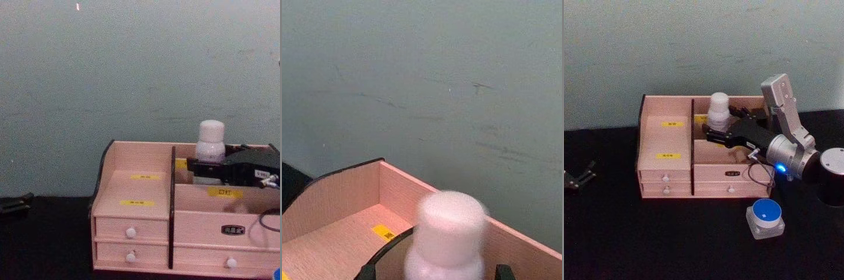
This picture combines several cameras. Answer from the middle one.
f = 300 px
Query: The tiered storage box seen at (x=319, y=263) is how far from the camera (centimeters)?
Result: 25.6cm
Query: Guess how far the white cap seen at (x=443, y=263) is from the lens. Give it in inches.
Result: 5.7in
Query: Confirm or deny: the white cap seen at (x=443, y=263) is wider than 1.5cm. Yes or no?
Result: Yes
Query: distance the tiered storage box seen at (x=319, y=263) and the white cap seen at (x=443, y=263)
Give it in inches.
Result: 6.0in
